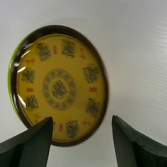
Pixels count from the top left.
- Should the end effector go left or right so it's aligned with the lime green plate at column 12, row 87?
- That's left.
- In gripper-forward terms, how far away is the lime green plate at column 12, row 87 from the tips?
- Estimated 74 millimetres.
